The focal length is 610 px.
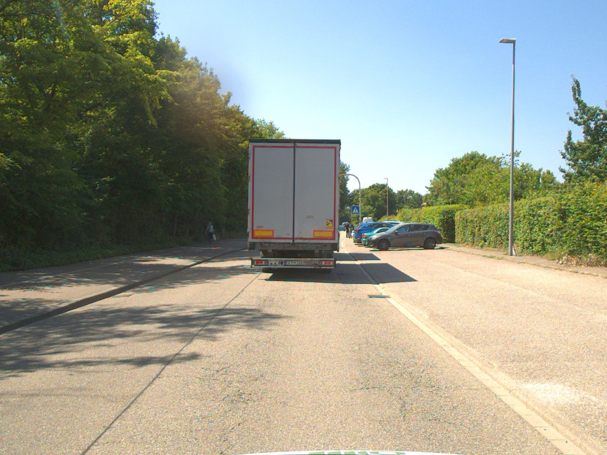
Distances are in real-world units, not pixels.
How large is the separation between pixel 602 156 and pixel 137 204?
2179cm

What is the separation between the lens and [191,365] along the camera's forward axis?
656 centimetres

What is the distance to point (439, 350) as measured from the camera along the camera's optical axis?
7689 millimetres

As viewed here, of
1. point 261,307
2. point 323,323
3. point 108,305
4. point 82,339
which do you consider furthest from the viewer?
point 108,305

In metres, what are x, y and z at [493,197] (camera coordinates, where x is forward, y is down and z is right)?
(33.61, -1.57, 10.55)

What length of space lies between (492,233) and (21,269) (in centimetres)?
2154

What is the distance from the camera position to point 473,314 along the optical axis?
10470 mm

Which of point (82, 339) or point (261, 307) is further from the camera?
point (261, 307)

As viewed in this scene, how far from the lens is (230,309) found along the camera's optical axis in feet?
36.1

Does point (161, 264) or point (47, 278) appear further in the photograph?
point (161, 264)

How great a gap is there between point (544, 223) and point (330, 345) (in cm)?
1771

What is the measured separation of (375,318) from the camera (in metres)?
10.3

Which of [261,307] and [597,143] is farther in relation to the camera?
[597,143]

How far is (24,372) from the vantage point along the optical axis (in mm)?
6521

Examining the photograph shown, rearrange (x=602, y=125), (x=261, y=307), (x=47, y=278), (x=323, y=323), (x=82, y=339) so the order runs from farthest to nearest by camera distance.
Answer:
(x=602, y=125), (x=47, y=278), (x=261, y=307), (x=323, y=323), (x=82, y=339)

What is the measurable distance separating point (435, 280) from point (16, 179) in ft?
46.3

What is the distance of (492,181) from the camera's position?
33.6 meters

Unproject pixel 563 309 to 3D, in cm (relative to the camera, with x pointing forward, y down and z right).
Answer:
(1050, 137, 452)

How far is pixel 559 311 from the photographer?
34.2 feet

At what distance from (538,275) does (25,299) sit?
12.5 metres

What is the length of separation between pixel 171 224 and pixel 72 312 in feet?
110

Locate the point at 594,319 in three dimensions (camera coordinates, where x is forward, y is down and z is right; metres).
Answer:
(9.39, 1.37, 4.53)

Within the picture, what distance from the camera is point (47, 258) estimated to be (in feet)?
68.8
